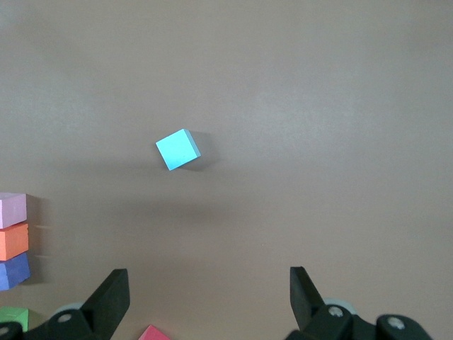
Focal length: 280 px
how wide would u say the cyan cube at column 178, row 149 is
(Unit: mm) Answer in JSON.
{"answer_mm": 65}

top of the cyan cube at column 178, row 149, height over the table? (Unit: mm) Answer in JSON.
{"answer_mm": 63}

